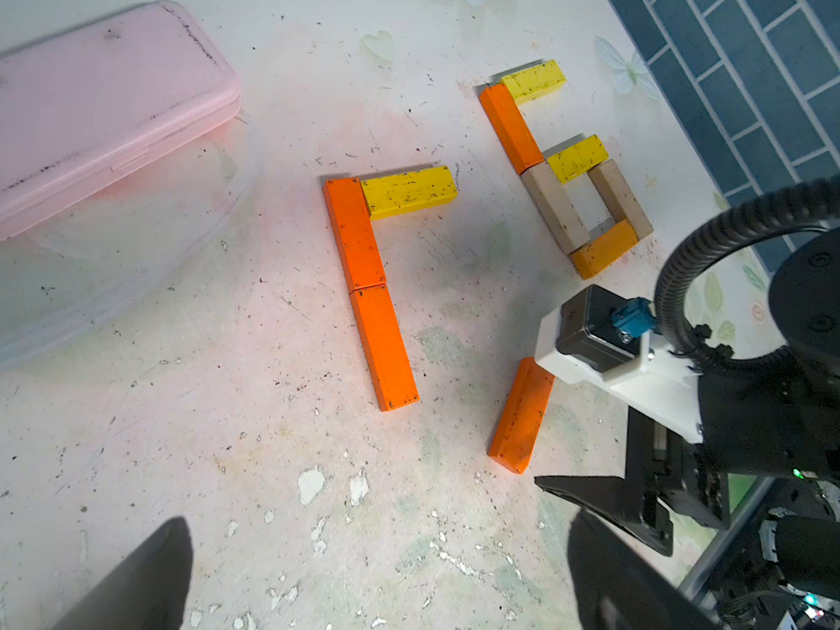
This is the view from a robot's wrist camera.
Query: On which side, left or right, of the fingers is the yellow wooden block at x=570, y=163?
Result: right
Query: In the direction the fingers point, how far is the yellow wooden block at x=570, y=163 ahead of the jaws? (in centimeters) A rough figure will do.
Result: around 39 cm
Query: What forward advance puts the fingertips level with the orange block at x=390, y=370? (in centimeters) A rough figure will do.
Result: around 19 cm
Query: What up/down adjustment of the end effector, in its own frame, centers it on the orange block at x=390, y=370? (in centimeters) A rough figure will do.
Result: 11 cm down
